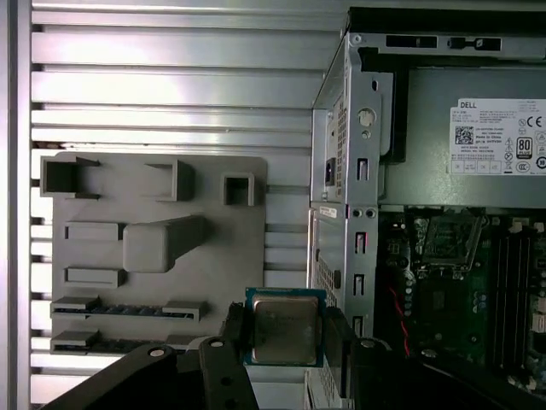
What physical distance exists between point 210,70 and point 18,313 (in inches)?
12.89

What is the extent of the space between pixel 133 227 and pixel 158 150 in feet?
0.54

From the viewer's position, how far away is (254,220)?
1.127 ft

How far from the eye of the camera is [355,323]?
17.6cm

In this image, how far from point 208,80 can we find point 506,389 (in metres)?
0.34

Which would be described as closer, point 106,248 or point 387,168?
point 387,168

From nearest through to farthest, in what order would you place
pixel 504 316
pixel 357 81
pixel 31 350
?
pixel 357 81 → pixel 504 316 → pixel 31 350

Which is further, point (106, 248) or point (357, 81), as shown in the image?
point (106, 248)

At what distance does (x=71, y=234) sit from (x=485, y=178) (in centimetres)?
35.6

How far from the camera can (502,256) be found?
327mm

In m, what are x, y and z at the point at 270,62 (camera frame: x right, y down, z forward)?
(-0.001, -0.151, 0.343)

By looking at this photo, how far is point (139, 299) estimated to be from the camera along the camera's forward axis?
13.67 inches

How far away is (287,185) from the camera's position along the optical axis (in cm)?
34.7

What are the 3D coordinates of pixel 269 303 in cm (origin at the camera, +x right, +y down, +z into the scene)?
(-0.1, 4.2, 15.4)

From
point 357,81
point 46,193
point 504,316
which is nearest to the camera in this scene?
point 357,81

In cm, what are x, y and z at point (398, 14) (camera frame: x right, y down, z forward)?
(6.6, -10.1, 17.2)

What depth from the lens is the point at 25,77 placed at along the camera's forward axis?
1.138 ft

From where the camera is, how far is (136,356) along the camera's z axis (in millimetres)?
98

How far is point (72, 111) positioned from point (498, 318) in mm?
479

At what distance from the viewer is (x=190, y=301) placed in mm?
344

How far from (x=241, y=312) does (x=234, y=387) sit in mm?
62

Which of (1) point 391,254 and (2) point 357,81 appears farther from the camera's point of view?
(1) point 391,254

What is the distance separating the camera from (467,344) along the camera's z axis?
335 mm
